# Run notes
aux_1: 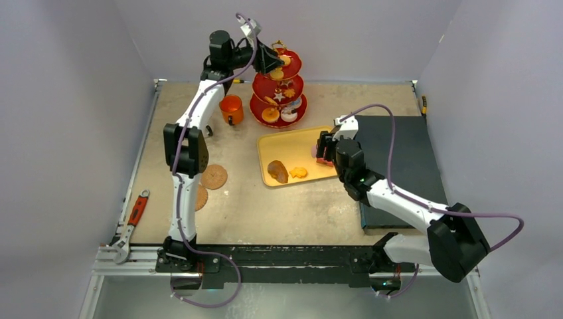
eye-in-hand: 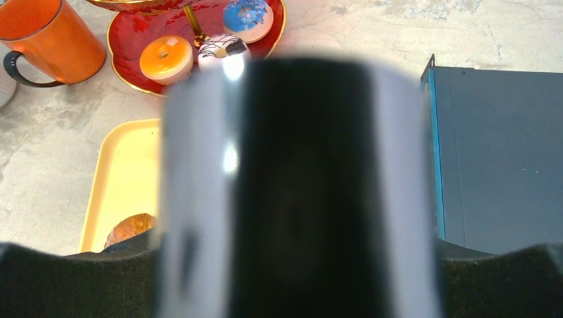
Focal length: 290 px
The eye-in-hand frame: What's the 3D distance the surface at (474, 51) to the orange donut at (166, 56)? 391 mm.
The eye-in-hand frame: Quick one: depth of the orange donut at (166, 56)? 359 mm.
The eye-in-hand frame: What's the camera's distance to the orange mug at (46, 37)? 332 mm.
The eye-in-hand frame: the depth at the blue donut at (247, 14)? 368 mm.
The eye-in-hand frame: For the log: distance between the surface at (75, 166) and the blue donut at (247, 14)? 286 mm.
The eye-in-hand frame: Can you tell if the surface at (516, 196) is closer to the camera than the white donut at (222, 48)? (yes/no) Yes.
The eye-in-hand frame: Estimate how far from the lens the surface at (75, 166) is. 349 mm.
